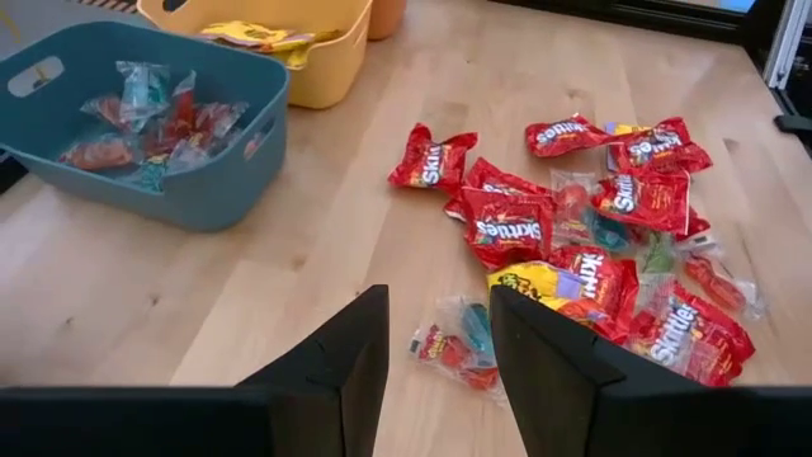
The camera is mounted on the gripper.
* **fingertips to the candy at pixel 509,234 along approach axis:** 20.0 centimetres
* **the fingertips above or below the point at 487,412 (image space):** Above
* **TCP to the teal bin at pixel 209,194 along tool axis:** 17.3 centimetres
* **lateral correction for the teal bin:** Left
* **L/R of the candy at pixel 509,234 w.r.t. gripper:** Right
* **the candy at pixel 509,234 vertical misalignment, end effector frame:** Down: 5.4 centimetres
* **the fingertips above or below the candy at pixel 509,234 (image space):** Below
